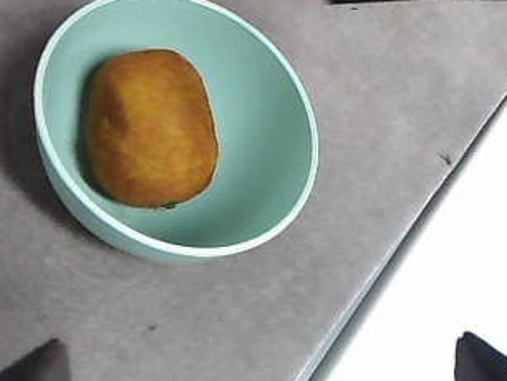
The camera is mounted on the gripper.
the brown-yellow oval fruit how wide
5.3 centimetres
